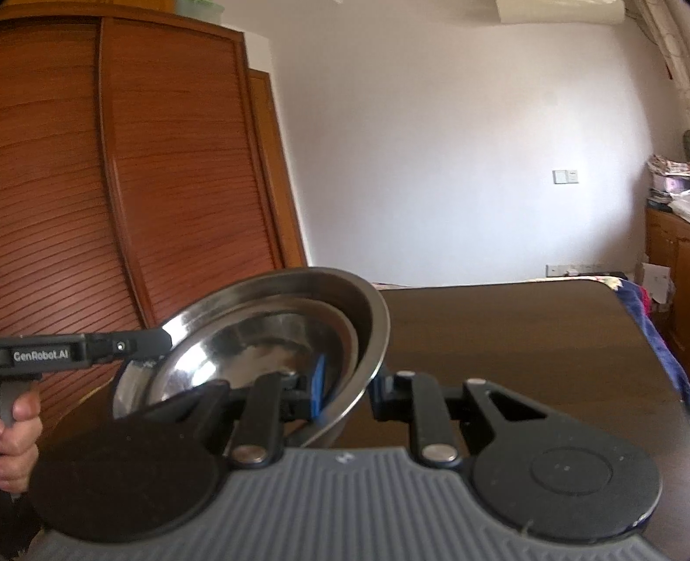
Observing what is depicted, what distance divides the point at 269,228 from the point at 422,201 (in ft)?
3.544

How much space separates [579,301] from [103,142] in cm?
115.1

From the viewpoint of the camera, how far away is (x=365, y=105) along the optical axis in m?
1.927

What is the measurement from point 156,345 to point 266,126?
2238mm

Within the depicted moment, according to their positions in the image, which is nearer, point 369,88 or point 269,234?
point 269,234

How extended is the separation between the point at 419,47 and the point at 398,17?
0.288 metres

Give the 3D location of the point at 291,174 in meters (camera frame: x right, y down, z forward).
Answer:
(-0.417, -0.817, 2.363)

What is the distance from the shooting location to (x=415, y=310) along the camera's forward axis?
1.292ft

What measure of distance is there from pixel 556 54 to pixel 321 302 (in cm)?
215.4

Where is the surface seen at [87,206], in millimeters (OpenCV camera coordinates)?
(-749, -217, 692)

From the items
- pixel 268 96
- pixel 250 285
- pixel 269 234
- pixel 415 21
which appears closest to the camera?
pixel 250 285

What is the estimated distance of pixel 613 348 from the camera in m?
0.213

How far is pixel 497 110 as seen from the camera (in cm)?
157.1

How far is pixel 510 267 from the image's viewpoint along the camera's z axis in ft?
6.121

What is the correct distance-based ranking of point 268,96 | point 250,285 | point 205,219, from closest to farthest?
point 250,285
point 205,219
point 268,96

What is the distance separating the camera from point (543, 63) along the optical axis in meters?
1.310

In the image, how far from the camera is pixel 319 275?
18.3cm

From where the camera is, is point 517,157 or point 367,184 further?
point 367,184

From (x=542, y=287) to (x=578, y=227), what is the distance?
1.709m

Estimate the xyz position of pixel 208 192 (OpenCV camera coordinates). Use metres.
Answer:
(-0.505, -0.327, 1.086)

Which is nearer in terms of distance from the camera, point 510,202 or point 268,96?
point 510,202

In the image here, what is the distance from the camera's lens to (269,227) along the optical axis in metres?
1.372

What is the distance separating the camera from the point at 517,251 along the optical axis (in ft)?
5.940
